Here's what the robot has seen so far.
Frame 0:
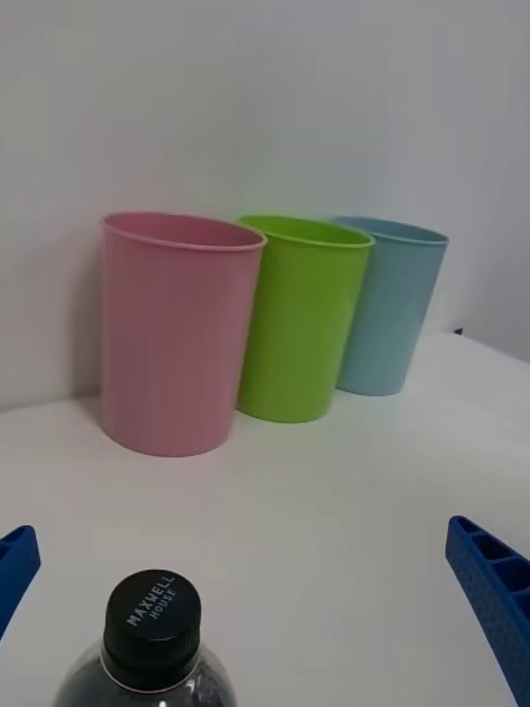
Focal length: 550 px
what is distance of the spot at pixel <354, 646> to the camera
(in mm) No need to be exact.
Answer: 368 mm.
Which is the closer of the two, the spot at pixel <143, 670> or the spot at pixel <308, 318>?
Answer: The spot at pixel <143, 670>.
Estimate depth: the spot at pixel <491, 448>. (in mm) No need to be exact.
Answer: 676 mm.
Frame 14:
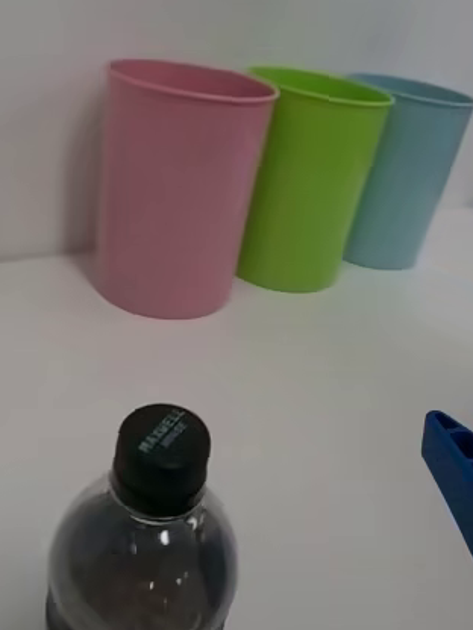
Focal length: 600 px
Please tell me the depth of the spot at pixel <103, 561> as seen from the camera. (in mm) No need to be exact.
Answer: 199 mm.
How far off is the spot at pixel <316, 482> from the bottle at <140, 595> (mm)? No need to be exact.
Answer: 253 mm.
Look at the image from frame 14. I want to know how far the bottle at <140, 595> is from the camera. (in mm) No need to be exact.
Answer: 198 mm.
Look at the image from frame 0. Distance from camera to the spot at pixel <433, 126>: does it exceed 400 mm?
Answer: Yep.
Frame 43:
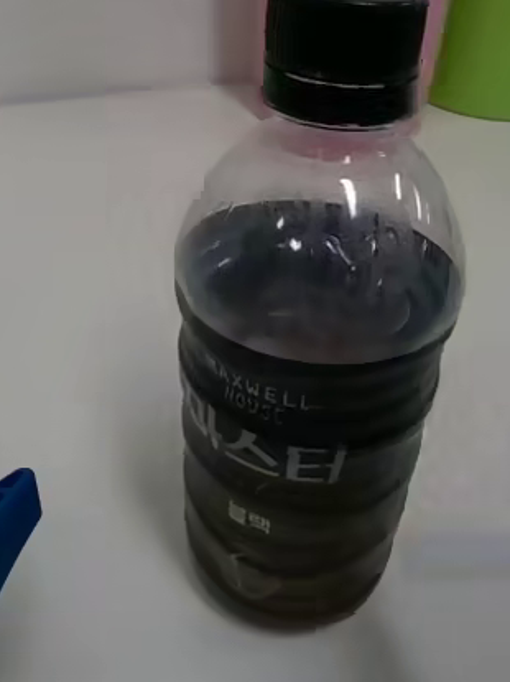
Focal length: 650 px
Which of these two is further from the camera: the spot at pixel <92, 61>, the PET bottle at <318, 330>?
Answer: The spot at pixel <92, 61>.
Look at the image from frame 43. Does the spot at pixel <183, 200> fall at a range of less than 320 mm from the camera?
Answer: Nope.
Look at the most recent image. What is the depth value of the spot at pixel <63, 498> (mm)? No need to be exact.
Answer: 242 mm.
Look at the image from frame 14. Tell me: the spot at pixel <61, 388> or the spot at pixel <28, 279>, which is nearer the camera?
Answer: The spot at pixel <61, 388>.
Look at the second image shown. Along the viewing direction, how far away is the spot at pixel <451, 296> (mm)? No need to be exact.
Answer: 762 mm.
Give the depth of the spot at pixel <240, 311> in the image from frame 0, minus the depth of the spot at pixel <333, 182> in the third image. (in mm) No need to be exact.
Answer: 419 mm.
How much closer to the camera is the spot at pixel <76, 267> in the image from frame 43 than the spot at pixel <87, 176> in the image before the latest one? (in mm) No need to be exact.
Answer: 281 mm.
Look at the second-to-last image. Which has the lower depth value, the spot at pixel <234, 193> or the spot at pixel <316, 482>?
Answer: The spot at pixel <316, 482>.
